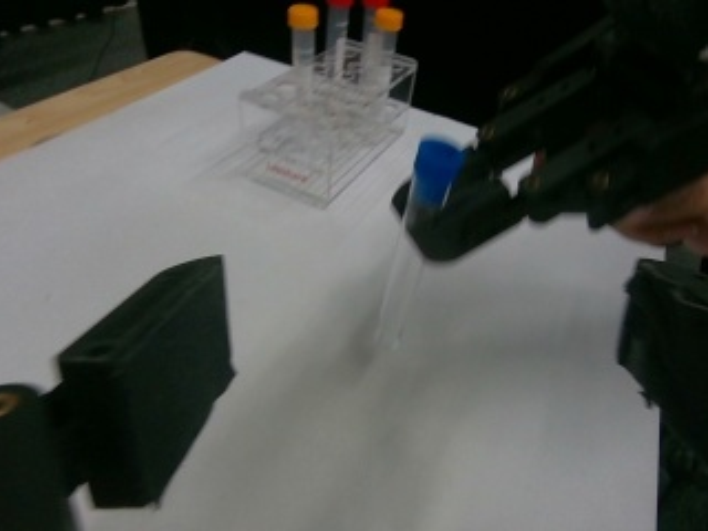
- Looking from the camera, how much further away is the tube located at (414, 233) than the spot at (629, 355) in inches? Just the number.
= 3.8
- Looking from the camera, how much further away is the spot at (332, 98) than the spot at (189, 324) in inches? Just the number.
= 11.5
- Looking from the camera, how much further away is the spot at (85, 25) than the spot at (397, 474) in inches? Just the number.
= 75.6
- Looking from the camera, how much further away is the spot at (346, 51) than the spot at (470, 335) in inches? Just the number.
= 5.4
